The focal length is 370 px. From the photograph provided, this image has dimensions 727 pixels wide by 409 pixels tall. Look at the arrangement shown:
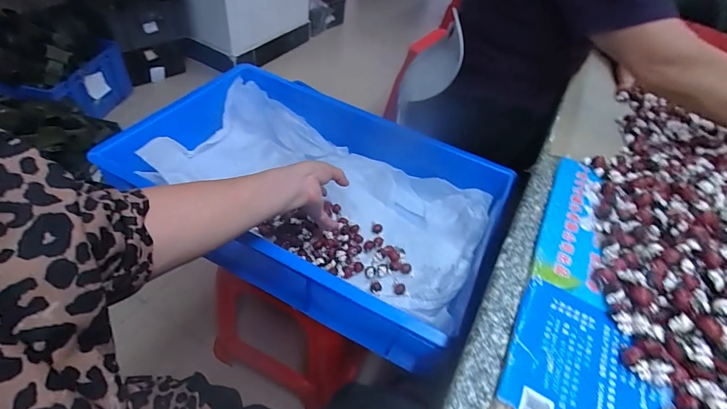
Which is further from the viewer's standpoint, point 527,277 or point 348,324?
point 348,324

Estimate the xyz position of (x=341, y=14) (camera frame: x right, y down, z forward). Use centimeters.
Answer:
(-15.6, -133.3, 256.3)

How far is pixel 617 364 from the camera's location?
343 mm

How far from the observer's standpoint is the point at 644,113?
63.9 cm

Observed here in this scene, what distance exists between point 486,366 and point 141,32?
7.542ft

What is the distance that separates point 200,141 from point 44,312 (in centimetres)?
64.1

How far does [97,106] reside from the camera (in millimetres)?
1712

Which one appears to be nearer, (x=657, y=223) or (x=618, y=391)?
(x=618, y=391)

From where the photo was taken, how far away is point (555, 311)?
1.218 feet

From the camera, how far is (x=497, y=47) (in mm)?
724

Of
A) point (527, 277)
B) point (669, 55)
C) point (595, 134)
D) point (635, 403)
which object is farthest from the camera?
point (595, 134)

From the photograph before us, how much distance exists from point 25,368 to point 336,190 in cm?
63.9

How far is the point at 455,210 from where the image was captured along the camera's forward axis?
0.76 m

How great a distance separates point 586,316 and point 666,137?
1.353 feet

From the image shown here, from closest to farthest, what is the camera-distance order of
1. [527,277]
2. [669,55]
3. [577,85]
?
[527,277] → [669,55] → [577,85]

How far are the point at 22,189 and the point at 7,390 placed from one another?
0.11 metres

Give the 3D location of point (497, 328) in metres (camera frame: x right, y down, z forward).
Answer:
(0.133, 0.122, 0.362)

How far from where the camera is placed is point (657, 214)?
439 mm

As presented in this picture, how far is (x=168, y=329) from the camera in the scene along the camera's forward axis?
107.3cm

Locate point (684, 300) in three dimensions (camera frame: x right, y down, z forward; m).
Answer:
(0.314, 0.094, 0.358)

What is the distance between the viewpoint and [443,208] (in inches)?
30.21

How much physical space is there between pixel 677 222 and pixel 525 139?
0.45m

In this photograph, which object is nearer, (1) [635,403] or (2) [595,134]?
(1) [635,403]
